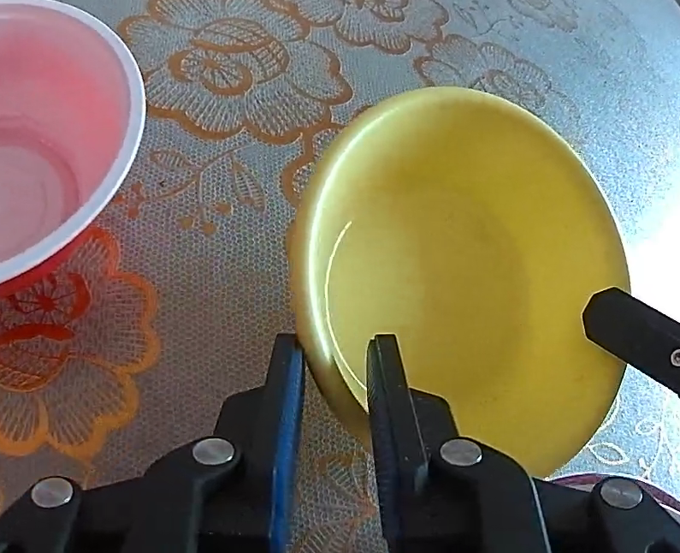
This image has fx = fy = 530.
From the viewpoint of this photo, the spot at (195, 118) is 213 millimeters away.
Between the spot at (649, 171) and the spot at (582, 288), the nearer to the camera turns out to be the spot at (582, 288).
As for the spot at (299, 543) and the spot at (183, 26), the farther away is the spot at (183, 26).
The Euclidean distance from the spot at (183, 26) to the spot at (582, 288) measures 219 millimeters.
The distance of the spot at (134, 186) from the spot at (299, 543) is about 143 millimeters.
